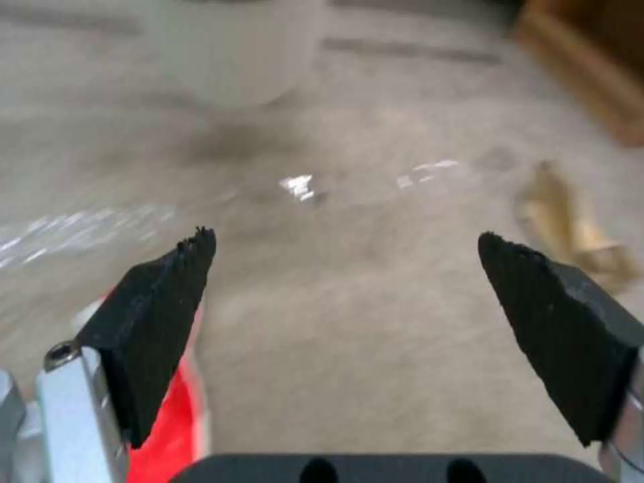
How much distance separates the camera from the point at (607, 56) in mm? 811 mm.
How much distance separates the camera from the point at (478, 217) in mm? 481 mm.
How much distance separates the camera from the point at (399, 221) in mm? 440 mm.
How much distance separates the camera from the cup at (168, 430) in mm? 236 mm.
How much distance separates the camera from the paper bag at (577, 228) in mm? 450 mm.
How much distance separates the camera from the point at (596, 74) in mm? 795 mm.
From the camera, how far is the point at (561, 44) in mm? 864 mm.
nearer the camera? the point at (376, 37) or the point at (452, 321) The point at (452, 321).
